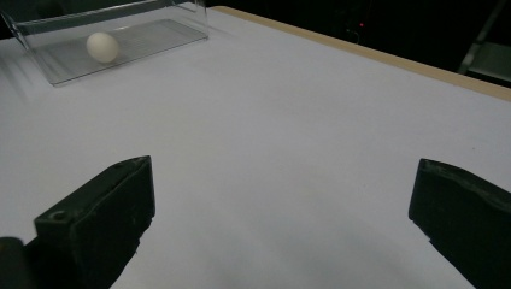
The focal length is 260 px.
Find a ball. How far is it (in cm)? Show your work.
Pixel: (103, 46)
Edges: (94, 57), (111, 36)
Span in the image = √((111 - 94)² + (57 - 36)²) = 27 px
Physical span ≈ 3.7 cm
Distance from the camera = focal length × physical span / span in the image = 260 × 3.7 / 27 = 35.6 cm
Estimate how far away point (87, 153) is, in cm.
24.5
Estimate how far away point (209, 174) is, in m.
0.226
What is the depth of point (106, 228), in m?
0.061
